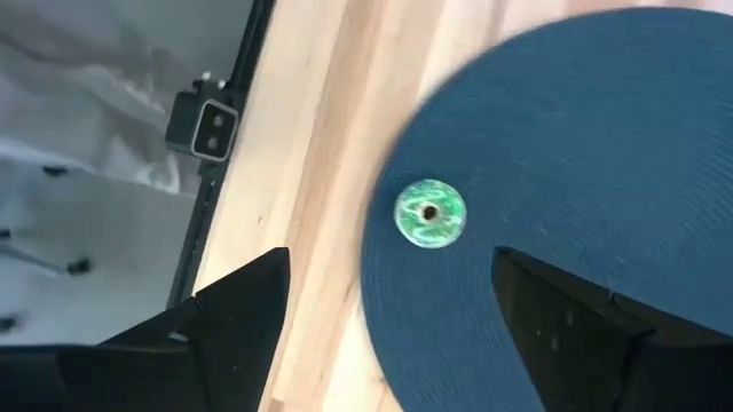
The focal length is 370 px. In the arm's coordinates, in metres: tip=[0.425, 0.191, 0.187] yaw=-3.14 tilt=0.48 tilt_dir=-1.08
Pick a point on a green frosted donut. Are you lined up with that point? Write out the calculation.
Green frosted donut: at (431, 206)
Spot straight below the gripper: (433, 242)
Gap right in the picture ≈ -0.001 m
Gap up in the picture ≈ 0.027 m
Picture right, in the arm's axes = (cos(yaw), sin(yaw)) = (cos(-3.14), sin(-3.14)) = (-1.000, -0.002)
Picture up, in the arm's axes = (-sin(yaw), cos(yaw)) = (0.002, -1.000)
Move = gap right * picture right + gap up * picture up = -0.001 * (-1.000, -0.002) + 0.027 * (0.002, -1.000) = (0.001, -0.027) m
New position = tip + move = (0.425, 0.191) + (0.001, -0.027) = (0.426, 0.164) m
Distance to move = sqrt(0.001^2 + (-0.027)^2) = 0.027 m
Lined up (within 0.02 m)? 0.027 >= 0.02, so no
